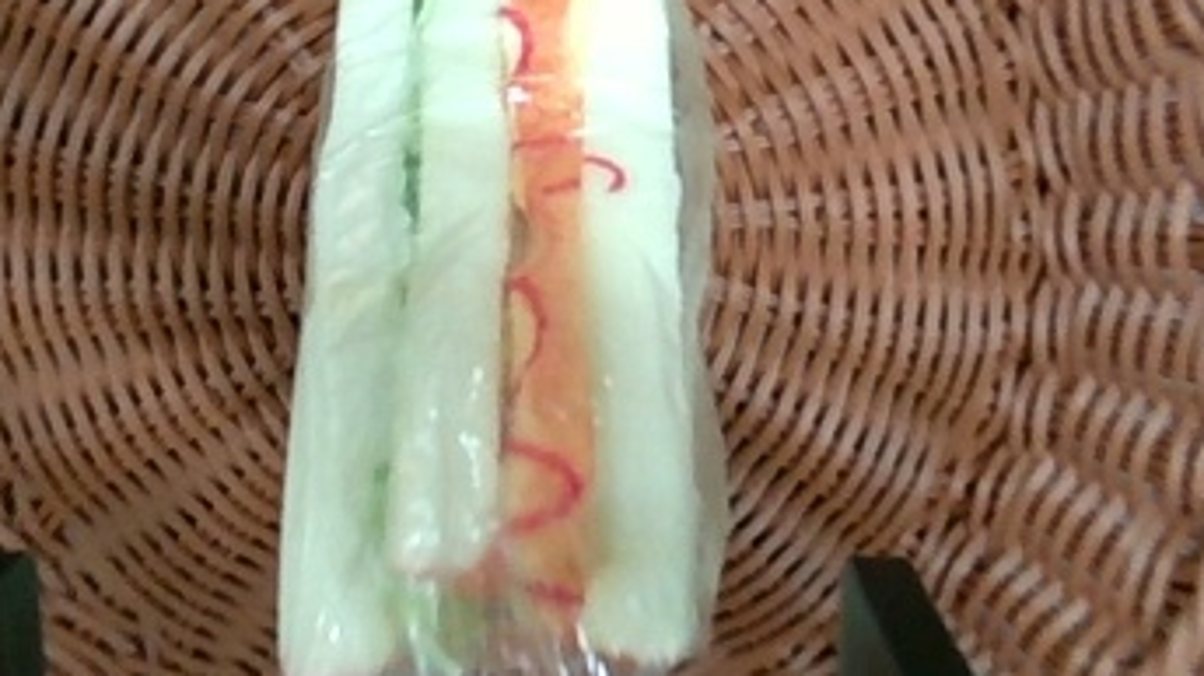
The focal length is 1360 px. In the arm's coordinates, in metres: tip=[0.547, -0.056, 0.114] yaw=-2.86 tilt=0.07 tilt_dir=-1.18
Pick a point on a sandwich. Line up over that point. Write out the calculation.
Sandwich: pixel (498, 278)
Going straight down, the gripper lands at: (451, 575)
Gap right in the image ≈ 0.006 m
Gap up in the image ≈ 0.037 m
Image right, in the arm's axes = (cos(yaw), sin(yaw)) = (cos(-2.86), sin(-2.86)) = (-0.961, -0.278)
Image up, in the arm's axes = (-sin(yaw), cos(yaw)) = (0.278, -0.961)
Move = gap right * image right + gap up * image up = 0.006 * (-0.961, -0.278) + 0.037 * (0.278, -0.961) = (0.005, -0.037) m
Goal = tip + move = (0.547, -0.056) + (0.005, -0.037) = (0.552, -0.093) m
Distance to move = sqrt(0.005^2 + (-0.037)^2) = 0.037 m
Already lined up (within 0.02 m)? 0.037 >= 0.02, so no
